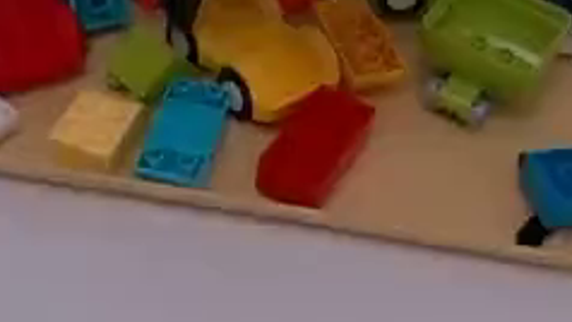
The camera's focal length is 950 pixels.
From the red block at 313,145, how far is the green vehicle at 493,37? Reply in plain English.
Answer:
Roughly 12.2 cm in a straight line.
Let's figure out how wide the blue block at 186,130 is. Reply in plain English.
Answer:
Looks like 3.6 cm.
